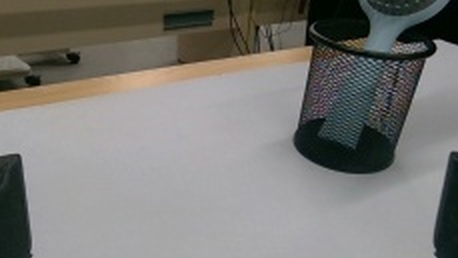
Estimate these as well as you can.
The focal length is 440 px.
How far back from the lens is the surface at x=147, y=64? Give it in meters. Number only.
2.174
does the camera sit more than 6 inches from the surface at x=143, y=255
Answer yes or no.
Yes
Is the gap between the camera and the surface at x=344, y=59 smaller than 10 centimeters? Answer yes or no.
No
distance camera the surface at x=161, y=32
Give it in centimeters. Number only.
159.9
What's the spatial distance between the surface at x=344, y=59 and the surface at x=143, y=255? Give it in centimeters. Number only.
18.8
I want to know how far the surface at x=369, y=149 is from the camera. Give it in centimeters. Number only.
34.0
